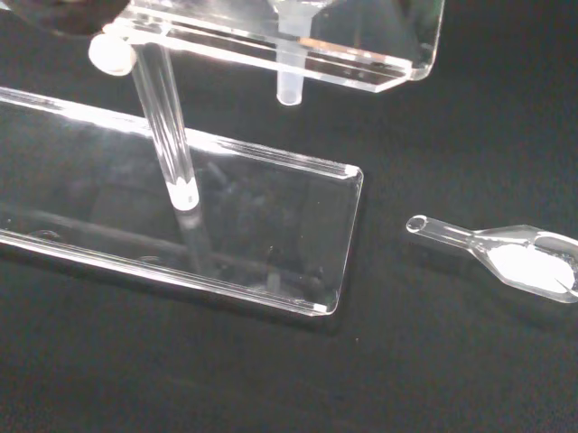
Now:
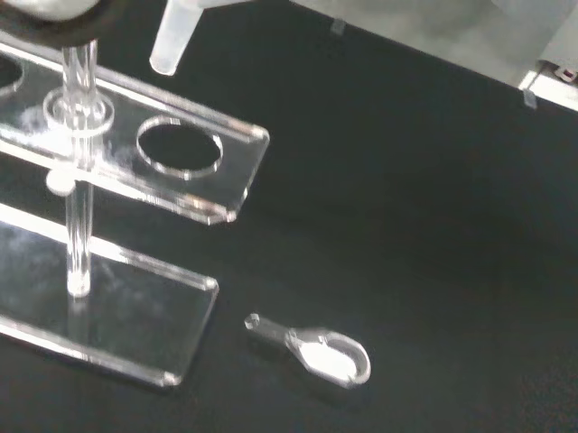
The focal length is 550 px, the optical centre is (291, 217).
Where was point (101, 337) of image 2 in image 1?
[224, 261]
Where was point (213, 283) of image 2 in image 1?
[355, 171]
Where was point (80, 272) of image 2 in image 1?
[182, 178]
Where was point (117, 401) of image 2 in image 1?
[258, 344]
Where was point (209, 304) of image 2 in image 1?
[354, 201]
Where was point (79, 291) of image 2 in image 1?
[186, 204]
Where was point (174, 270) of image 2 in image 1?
[300, 159]
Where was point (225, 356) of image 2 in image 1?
[386, 272]
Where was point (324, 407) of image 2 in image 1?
[534, 330]
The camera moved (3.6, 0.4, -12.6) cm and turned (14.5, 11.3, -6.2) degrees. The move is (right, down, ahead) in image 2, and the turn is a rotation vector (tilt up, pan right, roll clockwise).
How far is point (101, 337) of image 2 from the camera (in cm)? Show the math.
Match in image 1: (224, 261)
Lens distortion: small
Without the rotation = (224, 261) rotated by (-14.5, -11.3, 6.2) degrees = (89, 398)
Disparity in y = 398 - 337 = 61 px
Pixels from centre = 398 - 217 = 181 px
Depth = (focal length * move down - pixels from centre * move ahead) / disparity = (550 * 0.4 - 181 * (-12.6)) / 61 = (220 - (-2280.6)) / 61 = 2500.6 / 61 = 41.0 cm
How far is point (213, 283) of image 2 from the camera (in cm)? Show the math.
Match in image 1: (355, 171)
Lens distortion: small
Without the rotation = (355, 171) rotated by (-14.5, -11.3, 6.2) degrees = (243, 313)
Disparity in x = 243 - 213 = 30 px
Pixels from centre = 243 - 291 = -48 px
Depth = (focal length * move right - pixels from centre * move ahead) / disparity = (550 * 3.6 - (-48) * (-12.6)) / 30 = (1980 - 604.8) / 30 = 1375.2 / 30 = 45.8 cm
